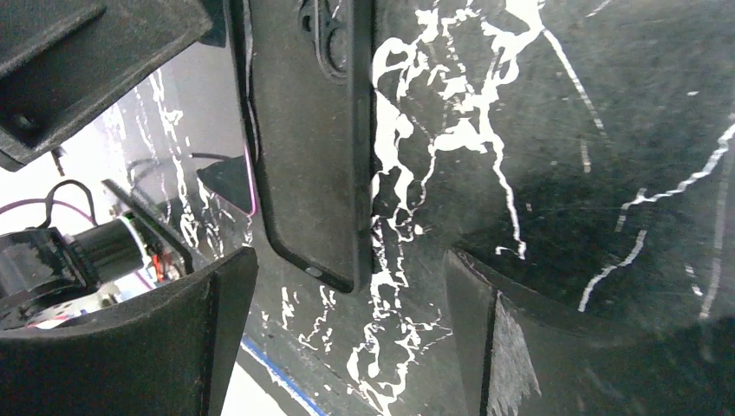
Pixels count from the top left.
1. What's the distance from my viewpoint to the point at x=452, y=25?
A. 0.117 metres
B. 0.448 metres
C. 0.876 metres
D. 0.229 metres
A.
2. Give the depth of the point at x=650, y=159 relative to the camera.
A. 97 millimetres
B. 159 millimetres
A.
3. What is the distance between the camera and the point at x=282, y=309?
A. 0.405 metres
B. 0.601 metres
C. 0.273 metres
C.
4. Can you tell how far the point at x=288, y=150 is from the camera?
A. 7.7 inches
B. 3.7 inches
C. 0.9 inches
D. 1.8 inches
A.
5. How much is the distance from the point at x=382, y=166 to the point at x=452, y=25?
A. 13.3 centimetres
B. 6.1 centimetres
B.
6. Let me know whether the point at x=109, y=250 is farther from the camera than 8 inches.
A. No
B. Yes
B.
